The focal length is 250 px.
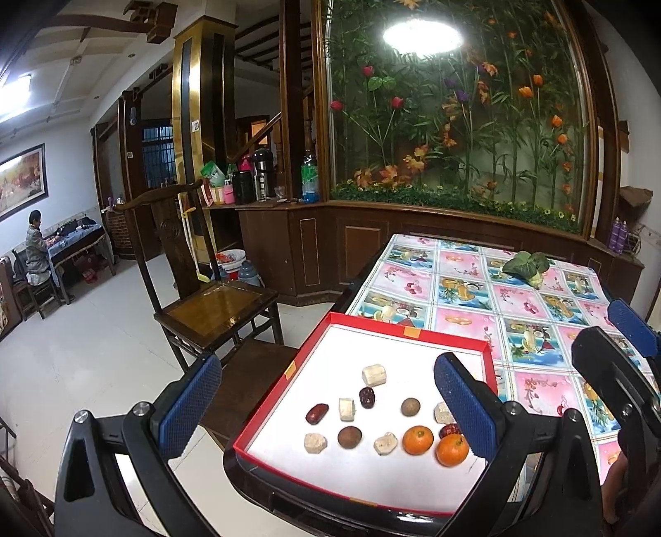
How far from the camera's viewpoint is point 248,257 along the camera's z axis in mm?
1831

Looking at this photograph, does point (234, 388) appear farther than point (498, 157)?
No

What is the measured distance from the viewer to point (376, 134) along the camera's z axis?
134.7 centimetres

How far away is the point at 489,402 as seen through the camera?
0.218 ft

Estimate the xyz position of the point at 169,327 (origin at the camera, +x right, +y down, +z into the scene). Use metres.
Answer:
(-0.632, 0.193, 0.861)

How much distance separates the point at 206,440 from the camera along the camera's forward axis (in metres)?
0.879

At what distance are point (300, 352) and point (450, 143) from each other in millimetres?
1437

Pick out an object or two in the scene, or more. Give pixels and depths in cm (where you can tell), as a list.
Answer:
- green leafy vegetable (527,264): 52.2 cm
- red-rimmed white tray (407,329): 36.9 cm
- dark wooden chair (211,306): 99.5 cm
- flower-filled glass cabinet (455,124)
- patterned fruit cloth (517,306): 45.0 cm

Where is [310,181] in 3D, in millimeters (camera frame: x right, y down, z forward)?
(-111, -620, 1526)

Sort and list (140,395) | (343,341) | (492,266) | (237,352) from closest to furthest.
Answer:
(343,341) < (492,266) < (237,352) < (140,395)

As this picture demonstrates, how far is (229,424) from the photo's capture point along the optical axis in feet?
1.725

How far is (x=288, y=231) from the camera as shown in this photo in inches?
62.53

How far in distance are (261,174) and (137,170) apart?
2.307 meters

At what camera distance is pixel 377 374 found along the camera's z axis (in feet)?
0.963

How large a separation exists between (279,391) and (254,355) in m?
0.518

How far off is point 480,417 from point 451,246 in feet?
2.478

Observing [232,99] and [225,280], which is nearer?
[225,280]

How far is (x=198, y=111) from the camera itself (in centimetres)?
151.1
